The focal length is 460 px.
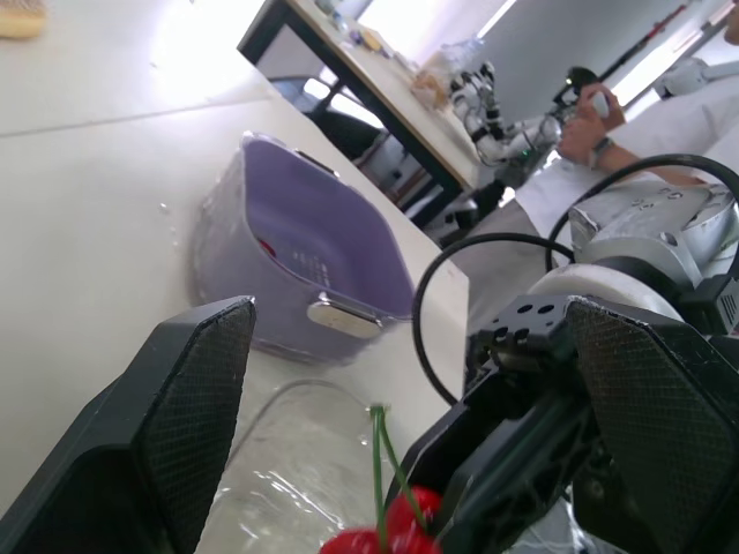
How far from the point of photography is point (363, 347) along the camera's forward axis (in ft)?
1.073

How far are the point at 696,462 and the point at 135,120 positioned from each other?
41.8cm

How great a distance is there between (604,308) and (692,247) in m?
0.114

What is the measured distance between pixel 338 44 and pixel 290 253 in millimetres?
1031

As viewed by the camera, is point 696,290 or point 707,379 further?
point 696,290

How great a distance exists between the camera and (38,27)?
1.127 feet

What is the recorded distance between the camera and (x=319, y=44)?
1214 millimetres

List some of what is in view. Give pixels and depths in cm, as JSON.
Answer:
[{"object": "colander", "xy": [289, 247], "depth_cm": 39.2}, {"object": "purple basin", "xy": [237, 271], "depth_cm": 26.2}]

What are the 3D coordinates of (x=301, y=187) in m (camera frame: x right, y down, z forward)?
(-0.059, -0.076, 0.390)

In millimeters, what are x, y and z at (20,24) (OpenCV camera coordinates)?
(-255, -183, 327)

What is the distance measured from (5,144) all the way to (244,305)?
0.272 metres

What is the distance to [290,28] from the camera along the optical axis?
3.979 feet

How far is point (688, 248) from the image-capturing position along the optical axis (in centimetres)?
17.0

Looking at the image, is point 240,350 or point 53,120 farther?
point 53,120

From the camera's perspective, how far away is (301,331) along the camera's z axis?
29.9 cm

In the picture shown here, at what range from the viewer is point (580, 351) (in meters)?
0.100

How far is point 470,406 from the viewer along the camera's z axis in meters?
0.140
